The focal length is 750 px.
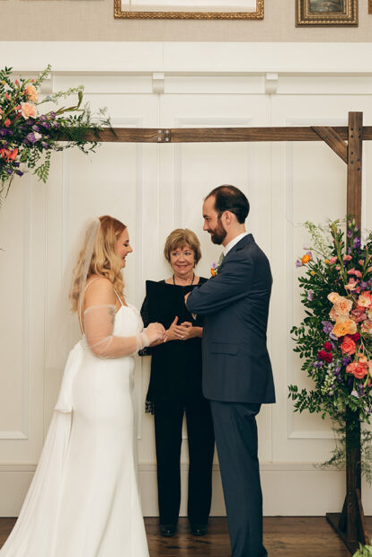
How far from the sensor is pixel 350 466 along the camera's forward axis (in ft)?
13.8

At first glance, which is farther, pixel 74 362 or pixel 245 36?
pixel 245 36

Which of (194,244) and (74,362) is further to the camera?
(194,244)

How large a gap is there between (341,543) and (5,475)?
1.98 m

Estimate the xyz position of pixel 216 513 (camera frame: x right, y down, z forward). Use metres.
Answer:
(0.18, 1.40, 4.66)

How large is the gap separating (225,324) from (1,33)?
7.65 ft

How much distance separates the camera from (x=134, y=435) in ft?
12.2

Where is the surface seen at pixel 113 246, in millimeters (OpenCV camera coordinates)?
(-359, -160, 3718)

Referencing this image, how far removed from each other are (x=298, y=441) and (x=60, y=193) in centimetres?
210

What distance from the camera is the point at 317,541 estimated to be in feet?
13.9

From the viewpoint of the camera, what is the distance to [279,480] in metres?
4.65

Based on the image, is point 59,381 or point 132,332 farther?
point 59,381

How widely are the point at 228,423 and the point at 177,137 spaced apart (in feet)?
5.19

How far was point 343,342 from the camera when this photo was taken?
3.84m

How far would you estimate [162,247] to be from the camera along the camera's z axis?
459cm

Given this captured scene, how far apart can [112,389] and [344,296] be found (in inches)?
50.7

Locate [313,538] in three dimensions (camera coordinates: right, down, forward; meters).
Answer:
(0.70, 1.42, 4.28)

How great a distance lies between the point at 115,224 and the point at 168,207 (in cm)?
91

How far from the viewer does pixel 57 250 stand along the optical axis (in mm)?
4612

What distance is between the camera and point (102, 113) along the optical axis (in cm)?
451

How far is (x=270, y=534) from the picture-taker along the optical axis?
434 centimetres
